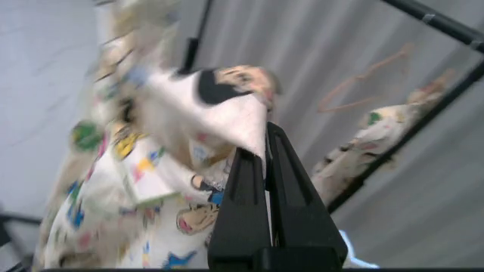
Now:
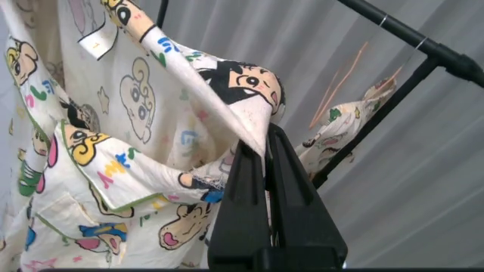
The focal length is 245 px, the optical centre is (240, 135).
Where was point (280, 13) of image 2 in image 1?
[319, 15]
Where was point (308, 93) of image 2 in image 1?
[347, 96]
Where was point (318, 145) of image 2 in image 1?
[355, 149]
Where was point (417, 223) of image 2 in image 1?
[471, 240]
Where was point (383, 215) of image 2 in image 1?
[428, 228]
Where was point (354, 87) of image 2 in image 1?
[398, 89]
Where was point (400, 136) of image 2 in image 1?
[451, 143]
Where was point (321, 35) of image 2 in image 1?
[363, 35]
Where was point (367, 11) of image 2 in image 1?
[413, 11]
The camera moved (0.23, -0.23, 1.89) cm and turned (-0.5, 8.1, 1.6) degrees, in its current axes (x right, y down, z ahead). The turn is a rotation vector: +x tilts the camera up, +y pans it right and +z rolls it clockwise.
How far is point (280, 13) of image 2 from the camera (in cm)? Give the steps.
In image 1: (319, 15)
Lens distortion: small
With the camera's turn undone = (319, 15) rotated by (0.5, -8.1, -1.6) degrees = (279, 15)
Disparity in y = 15 - 13 = 2 px, too small to triangulate
Estimated depth ≈ 114.6 cm
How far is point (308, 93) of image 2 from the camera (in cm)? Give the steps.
In image 1: (347, 96)
Lens distortion: small
With the camera's turn undone = (347, 96) rotated by (0.5, -8.1, -1.6) degrees = (307, 93)
Disparity in x = 307 - 308 = -1 px, too small to triangulate
Estimated depth ≈ 119.2 cm
